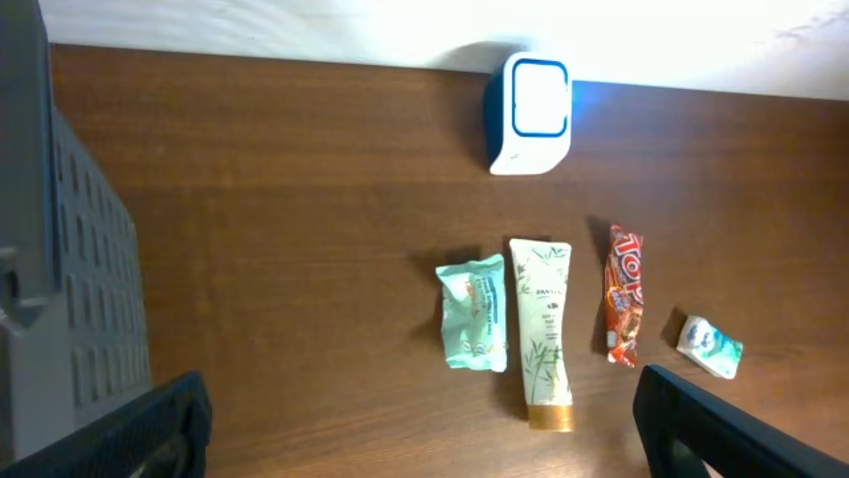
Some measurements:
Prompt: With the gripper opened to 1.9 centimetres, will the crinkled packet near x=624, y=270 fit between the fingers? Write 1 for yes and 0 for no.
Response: 0

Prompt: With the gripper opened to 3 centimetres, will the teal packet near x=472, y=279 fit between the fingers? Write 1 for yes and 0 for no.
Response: 0

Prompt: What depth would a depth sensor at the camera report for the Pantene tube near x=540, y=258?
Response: About 51.3 centimetres

